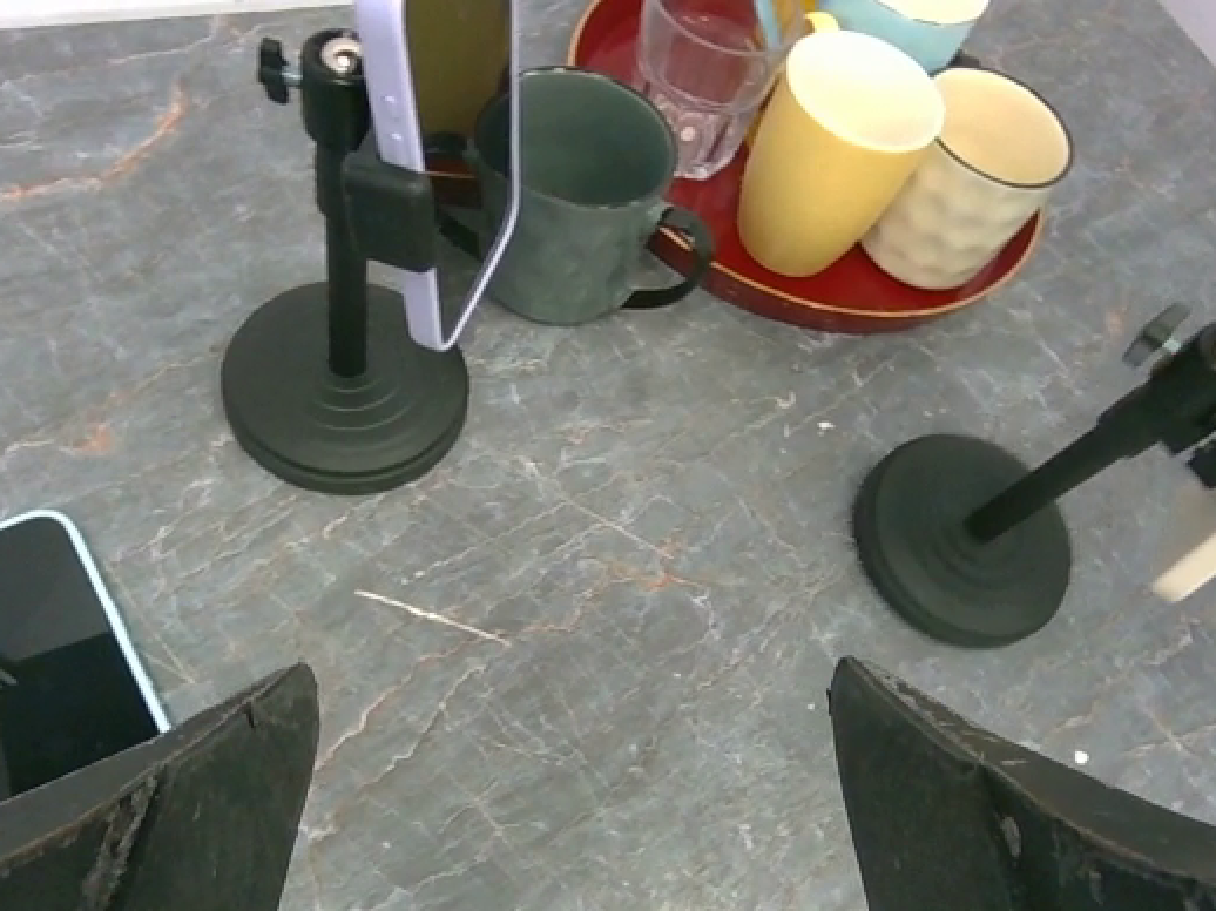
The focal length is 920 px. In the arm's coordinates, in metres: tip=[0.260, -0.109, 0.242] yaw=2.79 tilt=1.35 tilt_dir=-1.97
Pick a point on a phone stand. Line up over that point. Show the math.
Phone stand: pixel (339, 405)
Going straight down, the gripper lands at: (469, 885)
Offset right in the image ~ -0.070 m
Offset up in the image ~ 0.198 m
Image right, in the arm's axes = (cos(yaw), sin(yaw)) = (cos(2.79), sin(2.79)) = (-0.939, 0.344)
Image up, in the arm's axes = (-sin(yaw), cos(yaw)) = (-0.344, -0.939)
Move = offset right * image right + offset up * image up = -0.070 * (-0.939, 0.344) + 0.198 * (-0.344, -0.939) = (-0.002, -0.210) m
Target = tip + move = (0.260, -0.109) + (-0.002, -0.210) = (0.258, -0.319) m
Length of the move = sqrt((-0.002)**2 + (-0.210)**2) = 0.210 m
Lined up before moving (within 0.02 m)? 0.210 >= 0.02, so no
